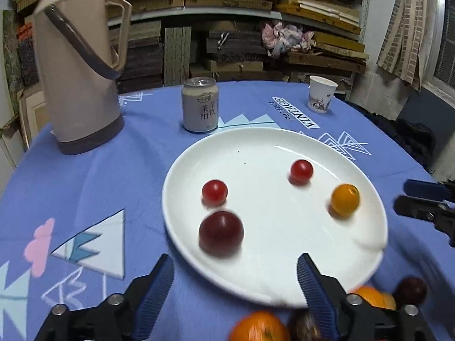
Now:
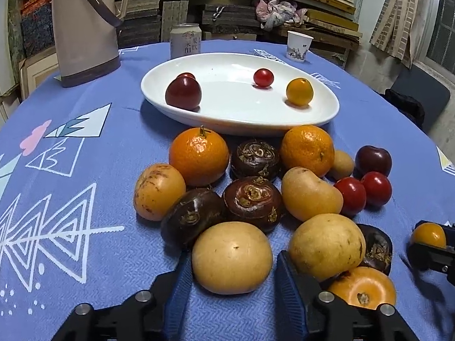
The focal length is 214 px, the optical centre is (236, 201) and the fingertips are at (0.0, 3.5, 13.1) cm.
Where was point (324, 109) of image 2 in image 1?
[372, 227]
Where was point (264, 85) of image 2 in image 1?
[302, 182]
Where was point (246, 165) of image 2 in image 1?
out of view
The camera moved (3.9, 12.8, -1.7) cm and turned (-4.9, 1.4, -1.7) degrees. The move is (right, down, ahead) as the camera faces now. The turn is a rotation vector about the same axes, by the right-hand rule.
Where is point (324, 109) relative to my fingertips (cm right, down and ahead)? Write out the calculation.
Match in image 1: (372, 227)
Lens distortion: too large to triangulate
Depth by eye ≈ 24.3 cm
Right of the camera ≈ 11.5 cm
Down from the camera ≈ -12.0 cm
Offset = (right, down, depth) - fingertips = (11.5, -12.0, 24.3) - (0.0, 3.5, 13.1) = (11.5, -15.5, 11.2) cm
Is that point where the fingertips would close? no
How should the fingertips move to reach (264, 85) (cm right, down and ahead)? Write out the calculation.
Match in image 1: (302, 182)
Lens distortion: too large to triangulate
Depth by eye ≈ 28.1 cm
Right of the camera ≈ 4.2 cm
Down from the camera ≈ -17.2 cm
Offset = (right, down, depth) - fingertips = (4.2, -17.2, 28.1) - (0.0, 3.5, 13.1) = (4.2, -20.7, 15.0) cm
Is that point where the fingertips would close? no
